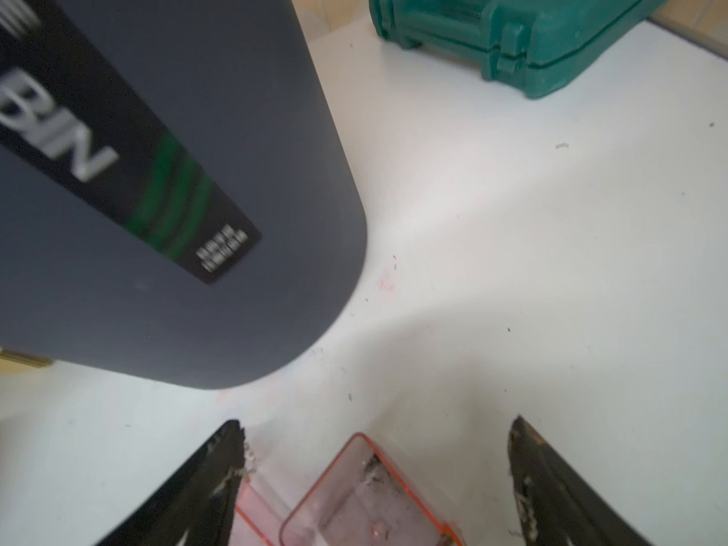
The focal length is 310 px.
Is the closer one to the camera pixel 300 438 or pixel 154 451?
pixel 300 438

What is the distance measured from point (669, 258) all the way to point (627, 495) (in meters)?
0.114

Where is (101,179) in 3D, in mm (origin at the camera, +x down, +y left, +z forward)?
(-22, 66, 80)

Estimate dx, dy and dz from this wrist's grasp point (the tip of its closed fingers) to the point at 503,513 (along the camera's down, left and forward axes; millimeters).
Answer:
(46, -55, 33)

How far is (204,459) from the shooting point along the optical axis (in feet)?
0.255

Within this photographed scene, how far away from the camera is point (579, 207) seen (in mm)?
186

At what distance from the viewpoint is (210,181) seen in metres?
0.098

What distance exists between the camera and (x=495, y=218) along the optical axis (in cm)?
20.0

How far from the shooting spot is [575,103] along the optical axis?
22.9 cm

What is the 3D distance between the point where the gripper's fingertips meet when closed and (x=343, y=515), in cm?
7.7

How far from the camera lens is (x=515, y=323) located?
16.4cm

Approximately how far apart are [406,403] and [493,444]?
44 mm

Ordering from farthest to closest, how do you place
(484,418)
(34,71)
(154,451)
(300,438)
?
(154,451)
(300,438)
(484,418)
(34,71)

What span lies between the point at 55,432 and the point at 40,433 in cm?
1.4

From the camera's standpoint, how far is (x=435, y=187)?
0.229 m

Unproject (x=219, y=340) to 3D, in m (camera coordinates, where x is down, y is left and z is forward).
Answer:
(0.029, 0.067, 0.146)

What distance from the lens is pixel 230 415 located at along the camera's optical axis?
0.188 meters

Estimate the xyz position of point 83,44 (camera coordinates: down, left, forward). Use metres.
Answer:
(-0.045, 0.059, 0.066)

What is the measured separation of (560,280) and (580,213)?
4.7 centimetres

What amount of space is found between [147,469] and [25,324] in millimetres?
125

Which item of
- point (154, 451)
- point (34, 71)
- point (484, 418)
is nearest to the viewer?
point (34, 71)

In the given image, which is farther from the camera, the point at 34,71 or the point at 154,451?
the point at 154,451

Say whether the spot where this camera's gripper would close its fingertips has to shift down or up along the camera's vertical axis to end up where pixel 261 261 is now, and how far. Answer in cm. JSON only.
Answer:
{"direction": "up", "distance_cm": 5.4}

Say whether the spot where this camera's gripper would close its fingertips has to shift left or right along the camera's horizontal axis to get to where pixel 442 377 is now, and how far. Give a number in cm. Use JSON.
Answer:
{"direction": "right", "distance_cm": 3.8}

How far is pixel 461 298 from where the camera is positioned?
0.180 meters

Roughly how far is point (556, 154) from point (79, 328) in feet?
0.900

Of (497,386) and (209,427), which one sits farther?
(209,427)
